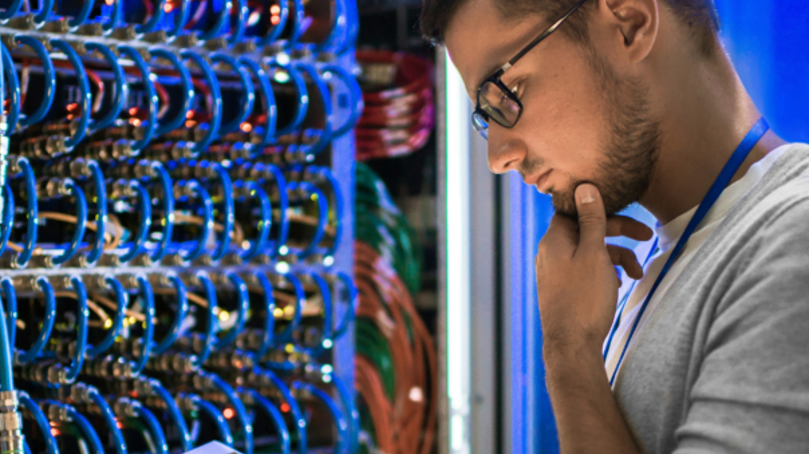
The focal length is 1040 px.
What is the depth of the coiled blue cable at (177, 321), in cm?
191.3
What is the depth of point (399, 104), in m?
2.38
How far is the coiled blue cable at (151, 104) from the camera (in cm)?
185.9
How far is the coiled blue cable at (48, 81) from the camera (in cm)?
173.3
